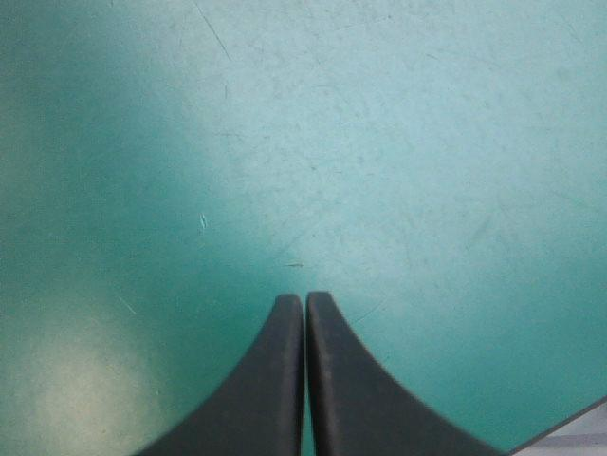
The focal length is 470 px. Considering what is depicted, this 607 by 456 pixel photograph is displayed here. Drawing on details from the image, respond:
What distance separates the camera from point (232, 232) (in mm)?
241

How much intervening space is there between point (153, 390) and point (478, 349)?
16.2 cm

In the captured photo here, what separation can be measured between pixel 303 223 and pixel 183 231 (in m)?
0.062

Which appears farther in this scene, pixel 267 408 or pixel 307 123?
pixel 307 123

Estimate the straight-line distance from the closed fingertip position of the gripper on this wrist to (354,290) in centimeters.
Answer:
12.3

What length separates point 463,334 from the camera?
0.786 ft

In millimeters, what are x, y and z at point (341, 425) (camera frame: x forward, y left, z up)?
(65, -6, -30)

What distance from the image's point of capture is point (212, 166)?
24.5 cm

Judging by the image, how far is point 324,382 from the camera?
78 mm

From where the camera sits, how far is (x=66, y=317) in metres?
0.232

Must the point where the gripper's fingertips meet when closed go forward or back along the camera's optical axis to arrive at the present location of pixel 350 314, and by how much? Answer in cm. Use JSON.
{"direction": "forward", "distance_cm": 11.8}

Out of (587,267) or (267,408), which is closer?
(267,408)

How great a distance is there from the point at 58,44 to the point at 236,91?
0.097 metres

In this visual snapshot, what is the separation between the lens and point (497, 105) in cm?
25.7

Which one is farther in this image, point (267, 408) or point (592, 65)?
point (592, 65)

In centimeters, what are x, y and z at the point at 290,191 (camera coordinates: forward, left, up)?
(24.5, 0.5, 0.7)

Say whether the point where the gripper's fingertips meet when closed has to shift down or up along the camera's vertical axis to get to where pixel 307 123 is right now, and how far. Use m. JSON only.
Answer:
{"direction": "up", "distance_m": 0.075}

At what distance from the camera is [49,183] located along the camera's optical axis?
0.788ft

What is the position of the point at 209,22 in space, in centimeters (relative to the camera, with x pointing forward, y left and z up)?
(25.5, 4.9, 9.9)

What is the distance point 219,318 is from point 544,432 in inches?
6.74

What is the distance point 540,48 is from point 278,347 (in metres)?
0.248

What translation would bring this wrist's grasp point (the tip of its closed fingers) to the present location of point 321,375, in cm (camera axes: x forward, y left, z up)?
(-3.9, -0.2, 0.2)

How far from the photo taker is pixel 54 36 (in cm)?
25.1

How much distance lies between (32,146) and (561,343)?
0.943 ft

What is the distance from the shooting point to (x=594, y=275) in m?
0.247
